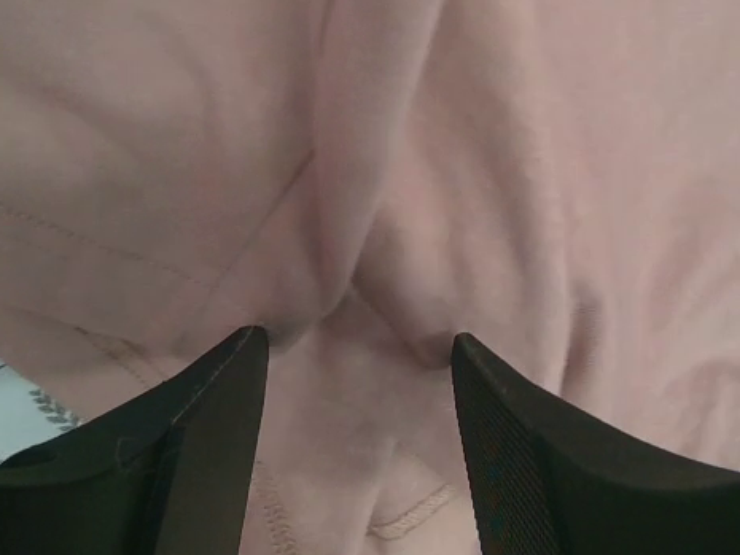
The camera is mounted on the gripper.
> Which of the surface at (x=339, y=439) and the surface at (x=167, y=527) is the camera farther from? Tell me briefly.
Looks like the surface at (x=339, y=439).
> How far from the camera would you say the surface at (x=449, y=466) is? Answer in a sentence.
It's roughly 17.2 cm from the lens.
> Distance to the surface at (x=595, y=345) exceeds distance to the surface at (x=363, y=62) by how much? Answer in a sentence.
The gap is 3.9 cm.
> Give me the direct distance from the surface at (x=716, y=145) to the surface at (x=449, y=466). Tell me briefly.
Best guess: 11.8 cm.
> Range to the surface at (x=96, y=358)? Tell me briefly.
15.6 cm or so.
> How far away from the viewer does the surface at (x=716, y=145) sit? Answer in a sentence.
The surface at (x=716, y=145) sits about 17.7 cm away.
